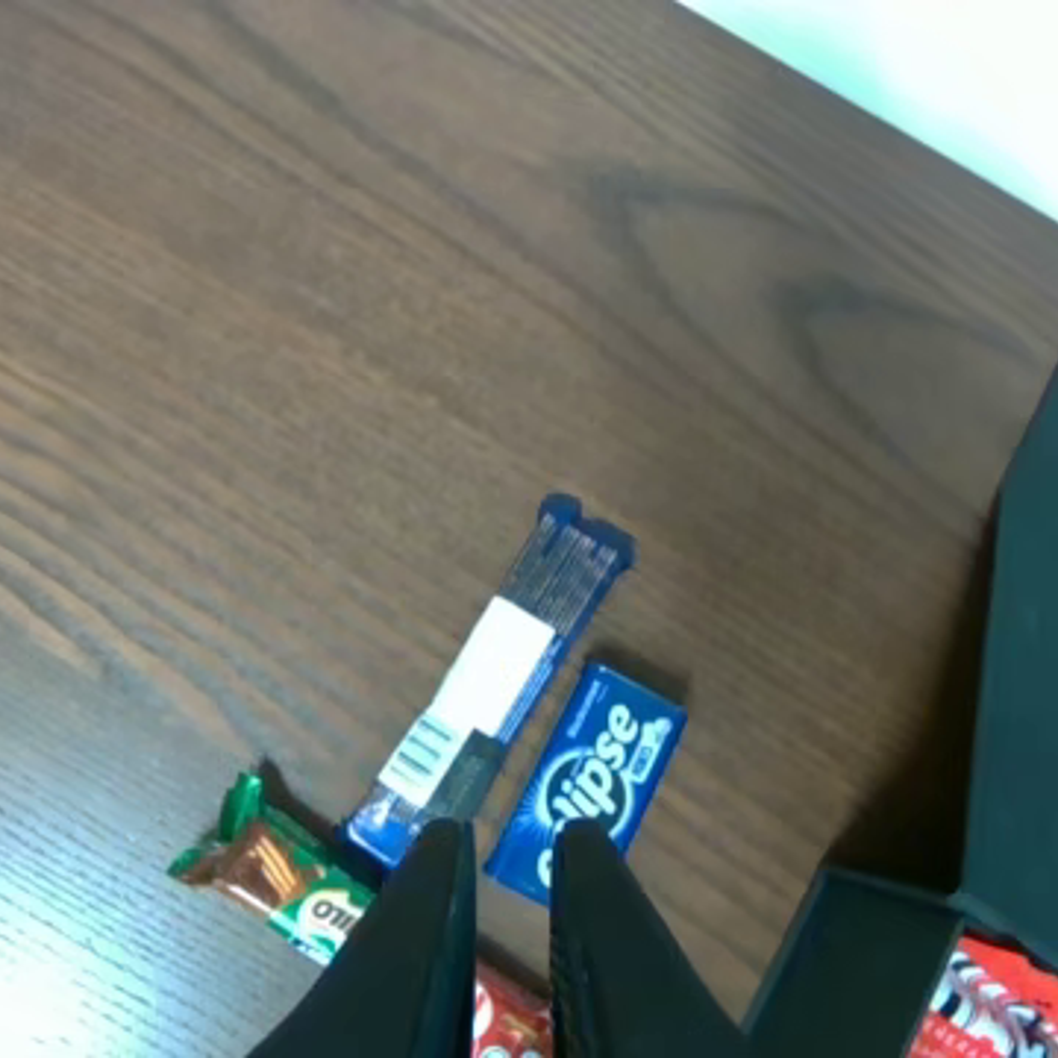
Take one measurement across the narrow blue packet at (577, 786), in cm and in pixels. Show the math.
Real size ≈ 3.8 cm
Edges: (538, 766), (640, 818)
Apparent size = sqrt((640 - 538)^2 + (818 - 766)^2) = 114 px
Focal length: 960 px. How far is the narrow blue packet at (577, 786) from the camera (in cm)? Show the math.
Distance = focal length * real size / apparent size = 960 * 3.8 / 114 = 32.0 cm
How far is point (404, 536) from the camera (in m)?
0.342
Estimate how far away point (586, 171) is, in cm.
38.1
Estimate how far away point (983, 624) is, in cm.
36.6
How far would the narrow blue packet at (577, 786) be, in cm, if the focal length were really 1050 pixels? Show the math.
Distance = focal length * real size / apparent size = 1050 * 3.8 / 114 = 35.0 cm
